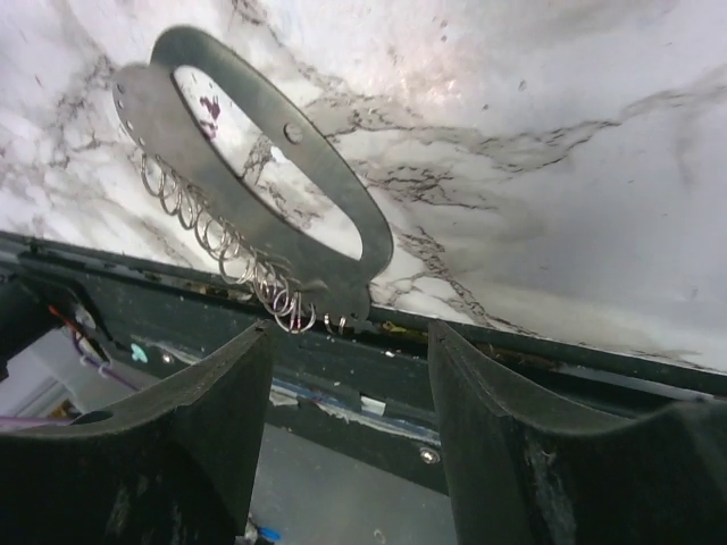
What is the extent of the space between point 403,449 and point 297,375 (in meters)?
0.08

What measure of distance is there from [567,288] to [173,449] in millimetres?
126

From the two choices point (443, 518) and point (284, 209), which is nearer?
point (284, 209)

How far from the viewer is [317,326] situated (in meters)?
0.24

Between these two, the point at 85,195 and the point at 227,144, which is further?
the point at 85,195

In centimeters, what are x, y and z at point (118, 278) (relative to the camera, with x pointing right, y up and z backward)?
(-19.5, -0.2, -34.7)

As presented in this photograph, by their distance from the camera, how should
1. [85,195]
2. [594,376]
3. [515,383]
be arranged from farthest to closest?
[85,195] → [594,376] → [515,383]

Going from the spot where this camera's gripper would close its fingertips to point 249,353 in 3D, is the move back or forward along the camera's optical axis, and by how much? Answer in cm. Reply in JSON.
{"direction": "back", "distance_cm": 3.0}

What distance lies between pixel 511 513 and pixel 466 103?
0.10 m

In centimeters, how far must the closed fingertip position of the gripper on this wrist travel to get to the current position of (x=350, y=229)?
4.9

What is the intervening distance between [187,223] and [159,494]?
0.628 ft

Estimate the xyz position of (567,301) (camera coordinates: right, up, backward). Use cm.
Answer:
(6.8, -0.9, -15.0)

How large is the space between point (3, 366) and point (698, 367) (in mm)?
522

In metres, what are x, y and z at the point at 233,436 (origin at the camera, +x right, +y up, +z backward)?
(-0.031, -0.038, -0.104)

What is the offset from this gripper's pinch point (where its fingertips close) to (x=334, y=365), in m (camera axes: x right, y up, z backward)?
(-0.013, -0.032, -0.108)

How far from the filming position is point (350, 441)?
0.983ft

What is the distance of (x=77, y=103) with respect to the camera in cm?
22.0

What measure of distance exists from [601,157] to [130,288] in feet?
1.10

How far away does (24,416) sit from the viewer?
2.238ft

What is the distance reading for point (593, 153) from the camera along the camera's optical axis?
0.12 metres

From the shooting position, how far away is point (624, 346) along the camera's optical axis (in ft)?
0.49

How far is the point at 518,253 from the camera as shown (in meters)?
0.15

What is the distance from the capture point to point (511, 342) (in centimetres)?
17.7

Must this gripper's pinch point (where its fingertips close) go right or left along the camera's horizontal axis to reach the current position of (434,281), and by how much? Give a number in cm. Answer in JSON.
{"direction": "right", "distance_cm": 3.2}

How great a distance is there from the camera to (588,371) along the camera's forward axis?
0.554 feet

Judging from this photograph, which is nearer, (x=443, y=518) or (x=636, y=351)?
(x=636, y=351)

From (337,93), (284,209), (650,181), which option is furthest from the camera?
(284,209)
